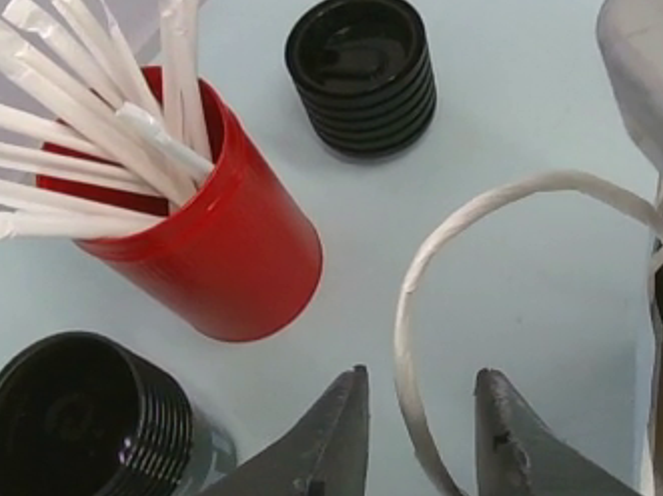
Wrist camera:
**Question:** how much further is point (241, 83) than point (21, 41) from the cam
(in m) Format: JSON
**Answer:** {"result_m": 0.203}

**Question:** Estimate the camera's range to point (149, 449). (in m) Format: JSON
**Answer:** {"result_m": 0.367}

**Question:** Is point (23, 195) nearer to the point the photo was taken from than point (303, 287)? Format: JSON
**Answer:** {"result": true}

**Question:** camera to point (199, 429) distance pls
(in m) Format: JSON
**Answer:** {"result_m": 0.417}

